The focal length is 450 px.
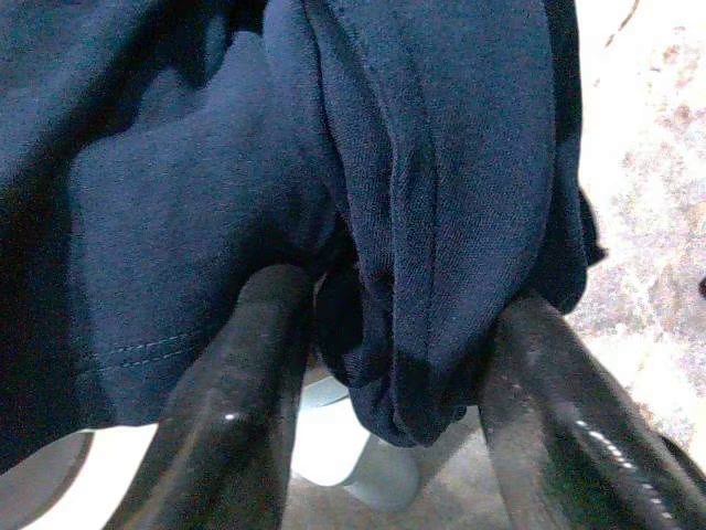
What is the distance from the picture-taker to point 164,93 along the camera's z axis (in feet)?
0.322

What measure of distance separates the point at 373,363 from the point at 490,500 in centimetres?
57.5

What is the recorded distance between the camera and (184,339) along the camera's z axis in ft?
0.296

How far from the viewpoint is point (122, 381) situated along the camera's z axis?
9.2 centimetres

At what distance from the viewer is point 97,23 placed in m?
0.094

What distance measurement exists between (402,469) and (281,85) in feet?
1.786

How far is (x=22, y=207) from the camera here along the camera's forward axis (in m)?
0.086

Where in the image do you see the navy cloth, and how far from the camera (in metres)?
(440, 222), 0.075 metres

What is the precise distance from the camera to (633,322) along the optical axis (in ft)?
1.982

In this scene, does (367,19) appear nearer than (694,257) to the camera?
Yes

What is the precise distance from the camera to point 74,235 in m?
0.090

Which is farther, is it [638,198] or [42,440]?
[638,198]

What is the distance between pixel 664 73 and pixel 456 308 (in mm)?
935

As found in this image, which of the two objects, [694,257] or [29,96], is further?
[694,257]

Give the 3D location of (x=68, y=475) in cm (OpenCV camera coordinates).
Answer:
(-45.9, 33.5, 71.9)

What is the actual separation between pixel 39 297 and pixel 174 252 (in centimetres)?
2.9

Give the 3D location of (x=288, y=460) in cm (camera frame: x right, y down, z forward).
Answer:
(-1.0, 3.0, 6.9)

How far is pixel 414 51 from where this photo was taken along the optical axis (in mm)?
70
